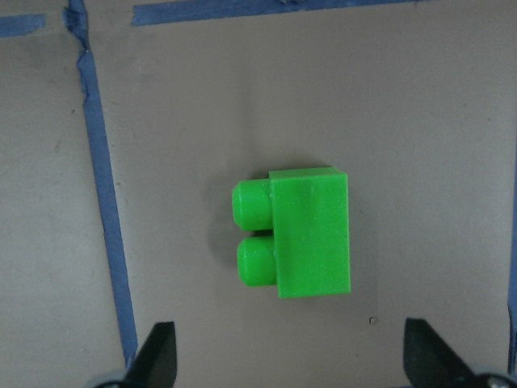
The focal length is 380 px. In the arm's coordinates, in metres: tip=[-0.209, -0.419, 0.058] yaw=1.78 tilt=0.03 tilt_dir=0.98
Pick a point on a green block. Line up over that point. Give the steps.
Green block: at (299, 204)
Spot straight below the gripper: (282, 299)
Offset right in the picture: about 0.009 m
Offset up in the picture: about 0.049 m
Picture right, in the arm's axes = (cos(yaw), sin(yaw)) = (cos(1.78), sin(1.78)) = (-0.208, 0.978)
Picture up, in the arm's axes = (-sin(yaw), cos(yaw)) = (-0.978, -0.208)
Move = offset right * picture right + offset up * picture up = 0.009 * (-0.208, 0.978) + 0.049 * (-0.978, -0.208) = (-0.050, -0.001) m
Target = tip + move = (-0.209, -0.419) + (-0.050, -0.001) = (-0.259, -0.420) m
Distance to move = sqrt((-0.050)^2 + (-0.001)^2) = 0.050 m
Lined up before moving (within 0.02 m)? 0.050 >= 0.02, so no
